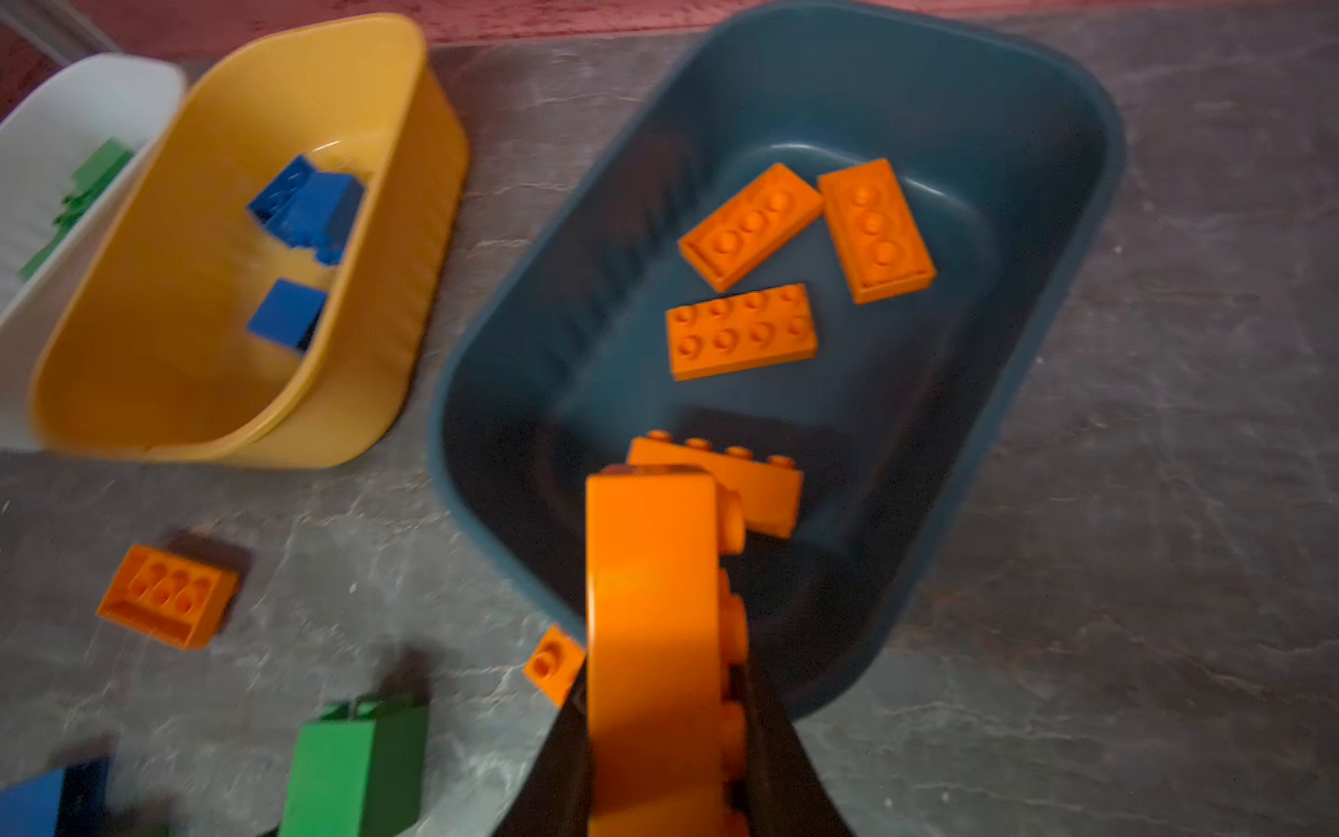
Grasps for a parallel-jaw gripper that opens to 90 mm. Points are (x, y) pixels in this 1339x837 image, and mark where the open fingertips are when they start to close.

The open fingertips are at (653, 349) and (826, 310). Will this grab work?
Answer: Yes

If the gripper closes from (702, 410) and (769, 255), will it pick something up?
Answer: No

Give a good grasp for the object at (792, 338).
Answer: [[649, 371], [831, 299]]

